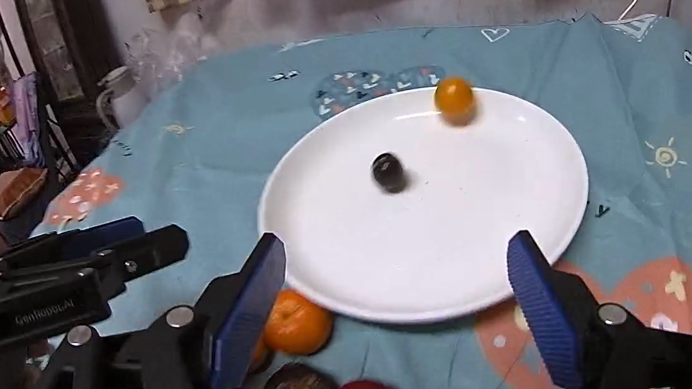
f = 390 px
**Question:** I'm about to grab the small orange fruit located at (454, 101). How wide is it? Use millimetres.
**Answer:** The span of the small orange fruit located at (454, 101) from edge to edge is 39 millimetres.

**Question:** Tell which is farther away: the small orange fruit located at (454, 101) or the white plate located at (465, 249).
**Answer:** Checking the small orange fruit located at (454, 101) against the white plate located at (465, 249), the farther from the camera turns out to be the small orange fruit.

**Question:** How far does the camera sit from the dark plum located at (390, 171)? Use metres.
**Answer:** The z-distance from the camera to the dark plum located at (390, 171) is 0.316 metres.

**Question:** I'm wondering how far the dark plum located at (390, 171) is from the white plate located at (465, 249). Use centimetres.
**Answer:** The distance from the white plate located at (465, 249) to the dark plum located at (390, 171) is 9.1 centimetres.

